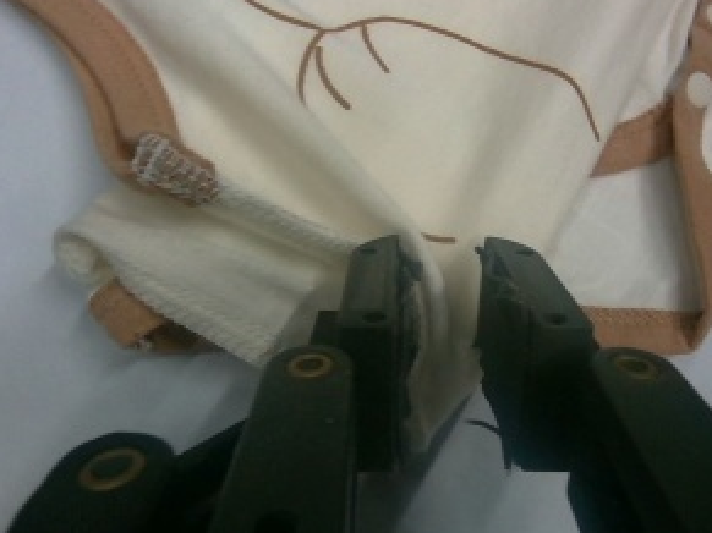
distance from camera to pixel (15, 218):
110 millimeters
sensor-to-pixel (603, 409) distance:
61 millimeters
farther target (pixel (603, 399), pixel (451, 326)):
pixel (451, 326)
